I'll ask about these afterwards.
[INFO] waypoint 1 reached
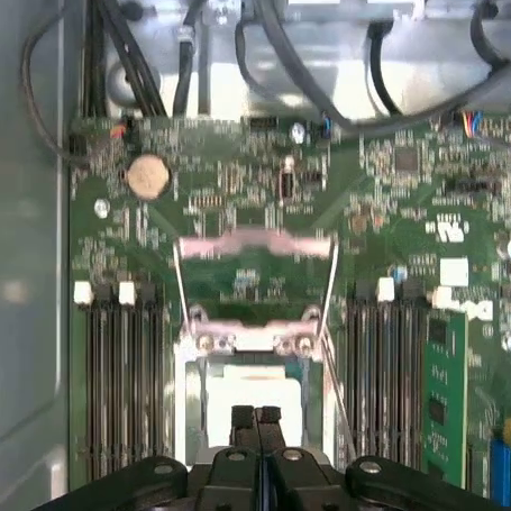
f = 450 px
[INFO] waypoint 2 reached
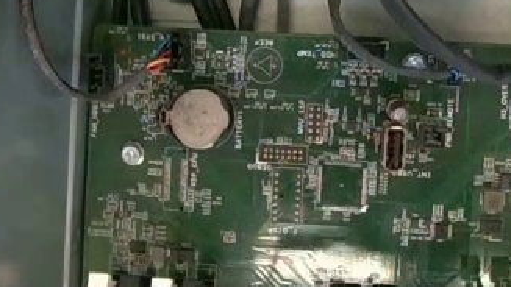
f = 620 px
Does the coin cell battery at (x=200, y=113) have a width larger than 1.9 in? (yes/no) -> no
